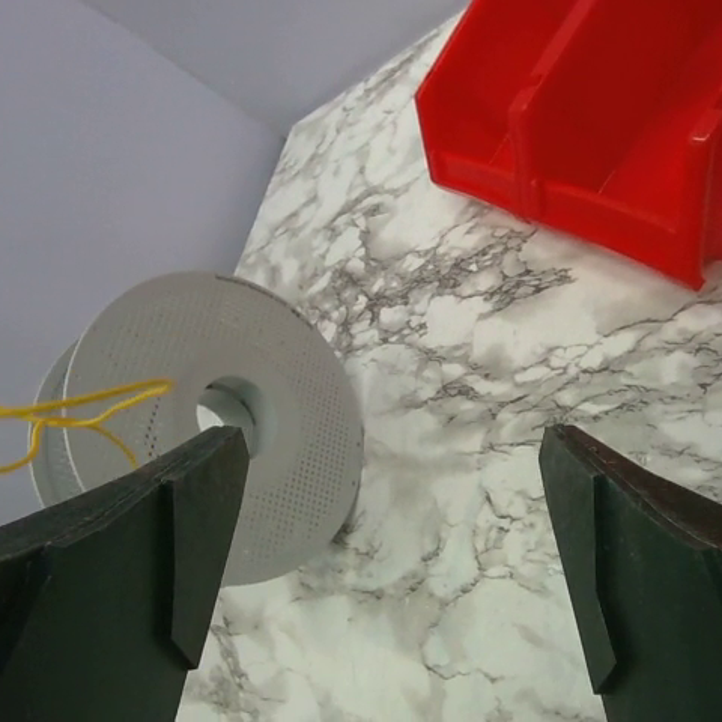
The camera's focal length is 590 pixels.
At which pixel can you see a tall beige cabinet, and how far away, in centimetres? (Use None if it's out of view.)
None
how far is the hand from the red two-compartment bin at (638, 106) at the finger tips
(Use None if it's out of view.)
28.4 centimeters
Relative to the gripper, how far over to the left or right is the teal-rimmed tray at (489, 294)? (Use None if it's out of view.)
None
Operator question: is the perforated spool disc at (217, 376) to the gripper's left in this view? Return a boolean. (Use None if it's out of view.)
True
